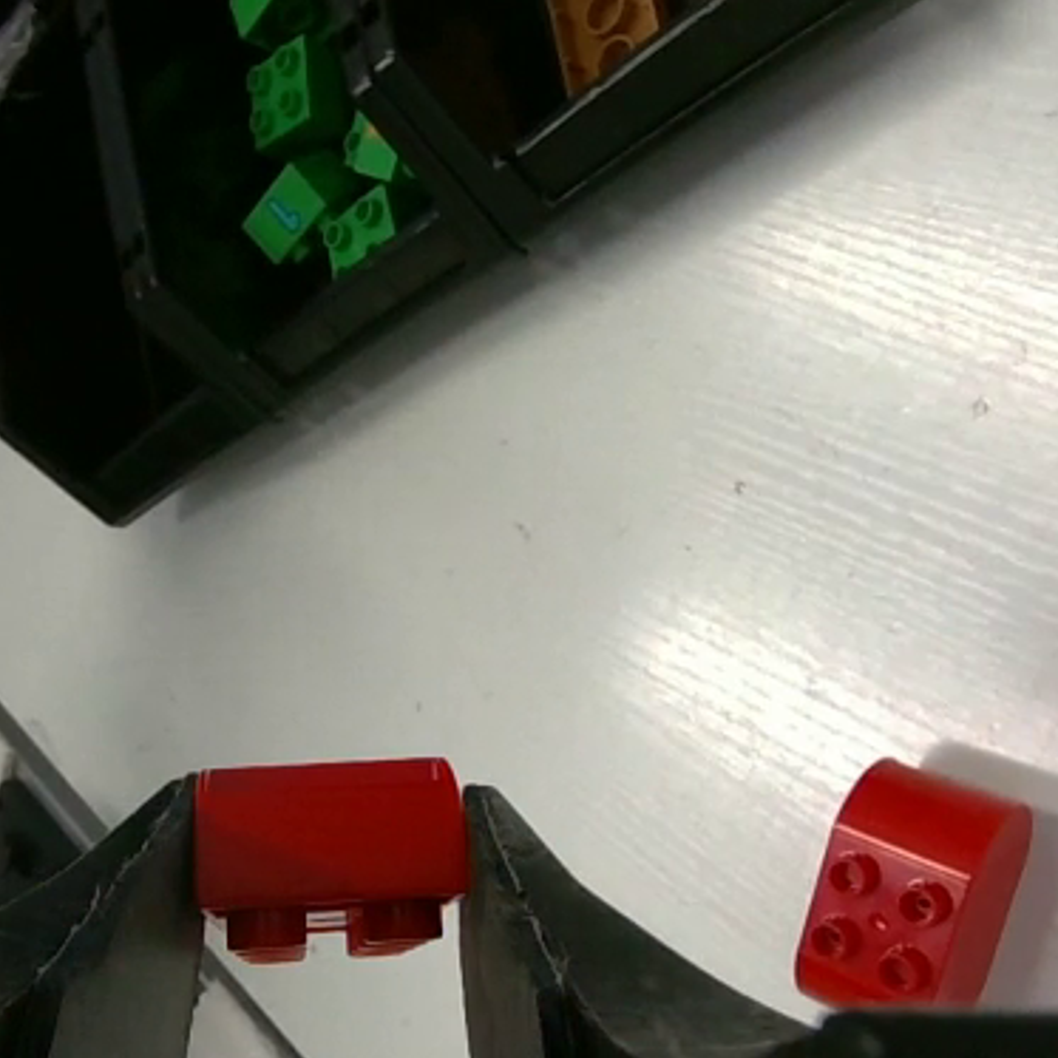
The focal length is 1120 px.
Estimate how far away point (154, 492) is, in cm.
47.1
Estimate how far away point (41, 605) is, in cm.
61.3
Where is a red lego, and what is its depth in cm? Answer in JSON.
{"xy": [923, 869], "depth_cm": 24.2}
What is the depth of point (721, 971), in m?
0.320
